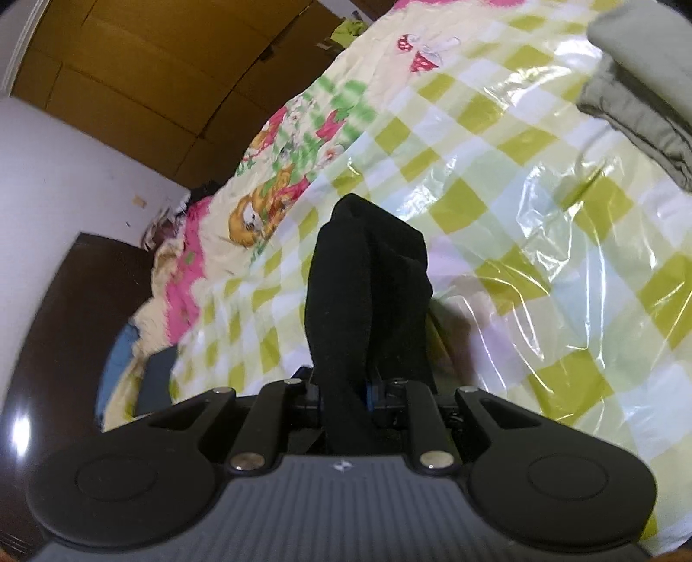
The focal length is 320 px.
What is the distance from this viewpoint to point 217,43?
4.864 ft

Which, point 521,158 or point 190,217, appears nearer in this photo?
point 521,158

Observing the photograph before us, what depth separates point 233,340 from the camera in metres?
0.576

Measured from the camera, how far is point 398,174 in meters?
0.418

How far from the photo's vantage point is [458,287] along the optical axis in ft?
0.922

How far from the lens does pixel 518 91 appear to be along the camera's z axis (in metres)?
0.301

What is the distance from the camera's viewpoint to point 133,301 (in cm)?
118.8

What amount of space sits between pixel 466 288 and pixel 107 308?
4.455 ft

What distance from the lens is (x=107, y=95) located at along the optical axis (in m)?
1.477

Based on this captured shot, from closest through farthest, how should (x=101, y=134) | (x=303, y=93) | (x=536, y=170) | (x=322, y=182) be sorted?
1. (x=536, y=170)
2. (x=322, y=182)
3. (x=303, y=93)
4. (x=101, y=134)

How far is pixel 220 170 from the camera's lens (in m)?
2.156

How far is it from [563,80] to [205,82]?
6.938 ft

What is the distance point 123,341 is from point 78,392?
28.3 cm

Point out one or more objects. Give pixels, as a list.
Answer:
- black pants (367, 280)
- grey folded garment (639, 78)

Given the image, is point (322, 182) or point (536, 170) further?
point (322, 182)

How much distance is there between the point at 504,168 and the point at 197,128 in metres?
2.198

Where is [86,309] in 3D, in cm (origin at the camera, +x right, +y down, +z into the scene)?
(-104.5, 9.5, 101.9)

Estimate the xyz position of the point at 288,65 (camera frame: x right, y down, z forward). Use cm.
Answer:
(-34.1, -142.7, 171.0)
